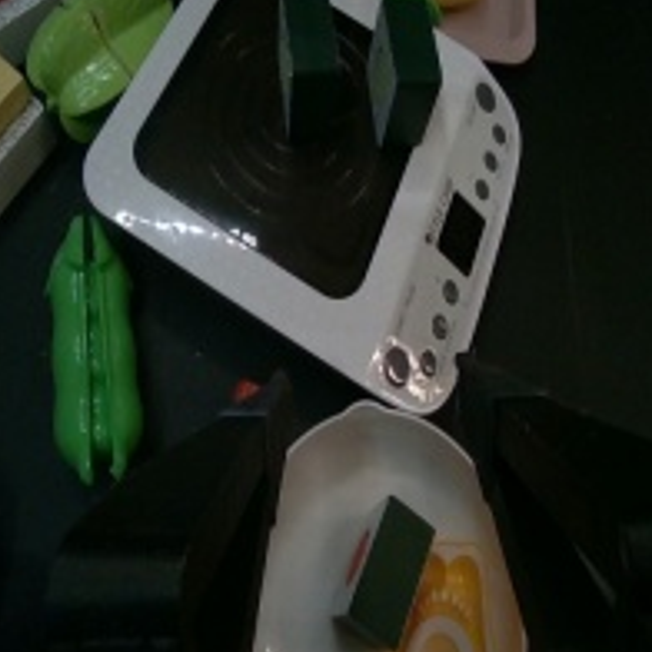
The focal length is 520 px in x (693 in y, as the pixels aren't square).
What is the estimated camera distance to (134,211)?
8.89 inches

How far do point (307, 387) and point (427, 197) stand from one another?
88 mm

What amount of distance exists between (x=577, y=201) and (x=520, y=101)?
0.185 feet

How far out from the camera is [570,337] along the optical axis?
271mm

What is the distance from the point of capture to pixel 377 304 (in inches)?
9.01

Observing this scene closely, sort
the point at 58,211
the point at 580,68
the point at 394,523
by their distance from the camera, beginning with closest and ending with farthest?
1. the point at 394,523
2. the point at 58,211
3. the point at 580,68

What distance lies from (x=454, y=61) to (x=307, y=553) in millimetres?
194

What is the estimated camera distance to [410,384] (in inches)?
8.94

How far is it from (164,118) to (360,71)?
9.7 centimetres

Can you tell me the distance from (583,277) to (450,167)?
9.5cm

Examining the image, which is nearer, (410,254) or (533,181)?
(410,254)

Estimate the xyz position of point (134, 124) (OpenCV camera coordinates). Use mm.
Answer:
(-86, -68, 235)

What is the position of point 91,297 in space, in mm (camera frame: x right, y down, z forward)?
(-101, -9, 227)

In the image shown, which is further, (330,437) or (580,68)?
(580,68)

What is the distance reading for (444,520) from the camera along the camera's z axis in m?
0.228

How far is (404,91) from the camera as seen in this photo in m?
0.216

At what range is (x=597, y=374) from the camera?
0.267 metres

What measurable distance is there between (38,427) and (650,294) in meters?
0.315

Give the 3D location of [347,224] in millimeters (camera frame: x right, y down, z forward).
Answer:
(10, -35, 237)

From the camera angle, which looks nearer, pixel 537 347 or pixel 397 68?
pixel 397 68

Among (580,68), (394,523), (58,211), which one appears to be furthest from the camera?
(580,68)

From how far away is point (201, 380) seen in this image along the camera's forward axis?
244 millimetres

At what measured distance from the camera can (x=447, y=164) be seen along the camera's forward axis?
24.9cm
